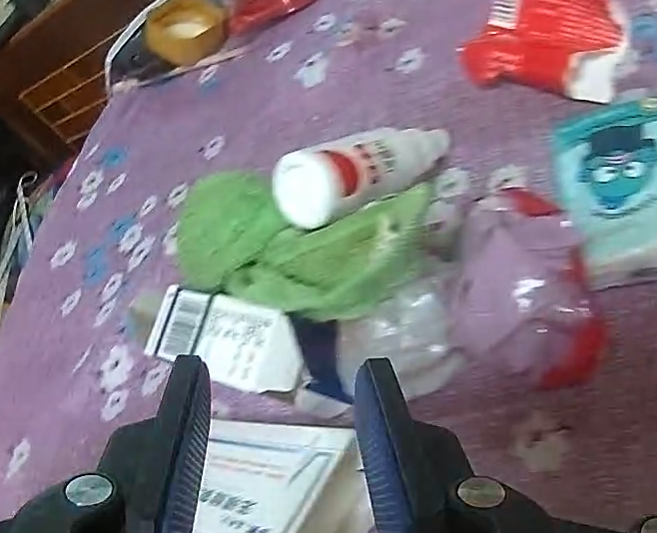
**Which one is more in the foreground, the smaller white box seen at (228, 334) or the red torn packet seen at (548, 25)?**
smaller white box

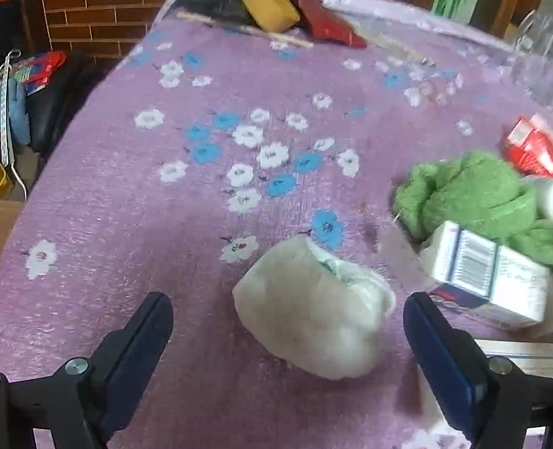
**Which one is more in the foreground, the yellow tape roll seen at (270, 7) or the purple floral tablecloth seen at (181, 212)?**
purple floral tablecloth

